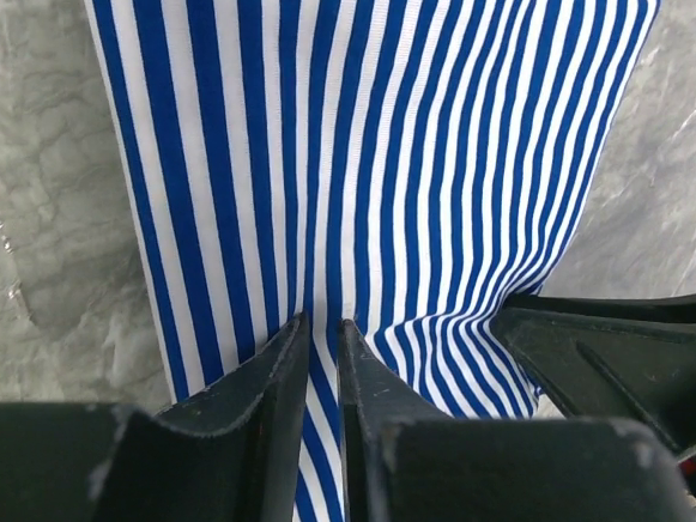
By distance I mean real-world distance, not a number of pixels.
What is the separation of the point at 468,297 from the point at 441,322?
0.016 meters

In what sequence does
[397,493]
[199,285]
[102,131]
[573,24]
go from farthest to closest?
1. [573,24]
2. [199,285]
3. [102,131]
4. [397,493]

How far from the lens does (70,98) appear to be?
0.105 m

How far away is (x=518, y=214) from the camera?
19.7 cm

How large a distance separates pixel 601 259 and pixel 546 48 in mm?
165

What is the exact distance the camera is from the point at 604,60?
0.617 ft

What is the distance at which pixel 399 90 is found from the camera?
14.9cm

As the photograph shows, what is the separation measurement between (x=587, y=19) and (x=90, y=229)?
0.606 feet

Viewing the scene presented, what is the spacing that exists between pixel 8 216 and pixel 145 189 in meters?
0.030

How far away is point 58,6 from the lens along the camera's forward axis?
9.9 cm

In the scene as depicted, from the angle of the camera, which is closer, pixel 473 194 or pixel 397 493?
pixel 397 493

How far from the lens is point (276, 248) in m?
0.140

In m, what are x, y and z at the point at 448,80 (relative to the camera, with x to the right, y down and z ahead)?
(0.034, -0.060, 0.159)

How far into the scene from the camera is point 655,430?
0.565 ft

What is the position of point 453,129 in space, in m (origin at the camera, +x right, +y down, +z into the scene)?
(0.037, -0.047, 0.168)

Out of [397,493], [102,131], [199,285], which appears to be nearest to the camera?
[397,493]

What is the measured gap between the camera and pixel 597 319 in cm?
18.9

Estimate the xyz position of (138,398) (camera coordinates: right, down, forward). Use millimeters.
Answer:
(-63, 41, 137)

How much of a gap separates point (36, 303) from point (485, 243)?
0.512 ft

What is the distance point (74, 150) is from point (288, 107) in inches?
2.15

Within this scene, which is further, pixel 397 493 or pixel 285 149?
pixel 285 149

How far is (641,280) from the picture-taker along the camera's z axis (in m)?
0.343

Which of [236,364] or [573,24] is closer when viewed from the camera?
[236,364]
